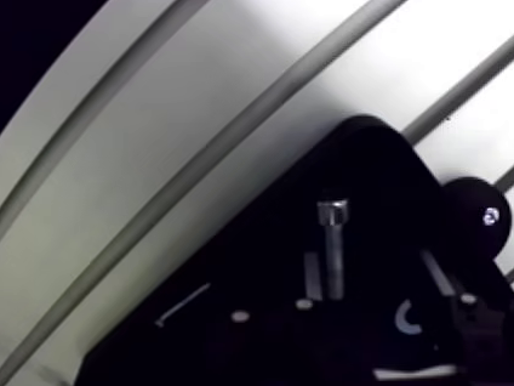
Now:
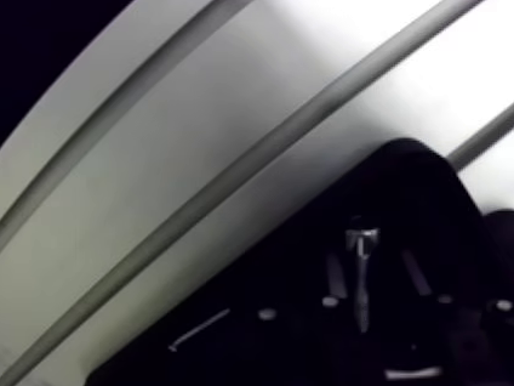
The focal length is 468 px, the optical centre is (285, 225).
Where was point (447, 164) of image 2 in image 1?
[403, 139]
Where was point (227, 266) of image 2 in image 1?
[205, 243]
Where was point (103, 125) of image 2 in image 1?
[84, 120]
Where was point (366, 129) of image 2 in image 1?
[326, 108]
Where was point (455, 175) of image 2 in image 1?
[411, 149]
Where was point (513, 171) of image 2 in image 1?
[471, 140]
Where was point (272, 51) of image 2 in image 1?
[234, 42]
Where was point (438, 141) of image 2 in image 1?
[394, 116]
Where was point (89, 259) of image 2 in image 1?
[78, 244]
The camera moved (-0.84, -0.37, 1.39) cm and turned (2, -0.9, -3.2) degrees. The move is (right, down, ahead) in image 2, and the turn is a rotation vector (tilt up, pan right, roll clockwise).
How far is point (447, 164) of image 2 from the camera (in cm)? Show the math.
In image 1: (403, 139)
Lens distortion: too large to triangulate
Depth ≈ 16.2 cm
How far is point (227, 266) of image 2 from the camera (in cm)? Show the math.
In image 1: (205, 243)
Lens distortion: small
Without the rotation = (205, 243) rotated by (-2, 0.9, 3.2) degrees = (211, 255)
Shift in x = 211 - 227 = -16 px
Pixels from centre = 211 - 285 = -74 px
Depth = (focal length · move right - pixels from centre · move ahead) / shift = (468 · (-0.84) - (-74) · 1.39) / (-16) = (-393.12 - (-102.86)) / (-16) = -290.26 / (-16) = 18.1 cm
